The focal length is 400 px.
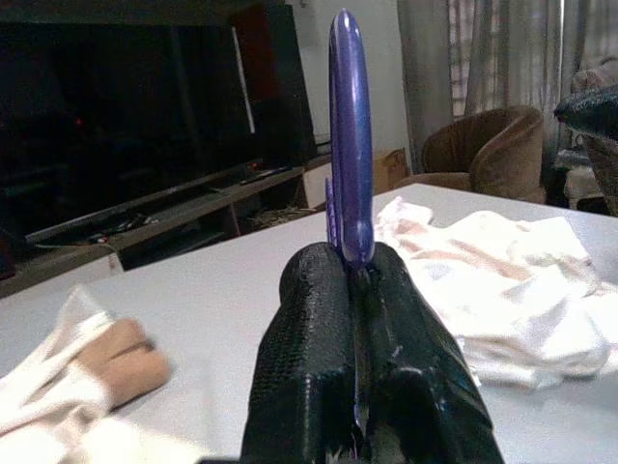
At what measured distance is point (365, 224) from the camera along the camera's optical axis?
79mm

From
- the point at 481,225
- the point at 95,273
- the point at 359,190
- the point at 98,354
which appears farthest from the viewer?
the point at 95,273

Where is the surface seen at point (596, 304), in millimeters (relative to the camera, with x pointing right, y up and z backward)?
(239, -61, -333)

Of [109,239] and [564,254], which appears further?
[109,239]

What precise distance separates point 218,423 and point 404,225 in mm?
304

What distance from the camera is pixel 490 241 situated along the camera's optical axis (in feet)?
1.635

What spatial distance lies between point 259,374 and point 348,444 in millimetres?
18

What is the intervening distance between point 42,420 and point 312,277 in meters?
0.338

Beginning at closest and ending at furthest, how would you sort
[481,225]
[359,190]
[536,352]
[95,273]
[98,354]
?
[359,190], [536,352], [98,354], [481,225], [95,273]

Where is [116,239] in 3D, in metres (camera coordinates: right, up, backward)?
(-0.636, -0.023, -1.274)

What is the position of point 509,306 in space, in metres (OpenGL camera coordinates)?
(0.159, -0.061, -0.320)

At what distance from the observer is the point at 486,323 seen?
1.035 ft

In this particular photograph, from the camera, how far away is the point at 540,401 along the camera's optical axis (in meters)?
0.268

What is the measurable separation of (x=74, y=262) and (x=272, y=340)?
4.308 ft

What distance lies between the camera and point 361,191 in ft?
0.255

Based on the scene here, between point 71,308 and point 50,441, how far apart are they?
0.188 meters

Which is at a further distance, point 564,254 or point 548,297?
point 564,254

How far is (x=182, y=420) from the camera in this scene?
1.048 feet

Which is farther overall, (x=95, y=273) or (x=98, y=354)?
(x=95, y=273)

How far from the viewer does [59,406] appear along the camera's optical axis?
1.033ft

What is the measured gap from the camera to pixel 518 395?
276mm

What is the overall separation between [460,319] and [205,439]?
0.732 feet

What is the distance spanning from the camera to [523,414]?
262mm
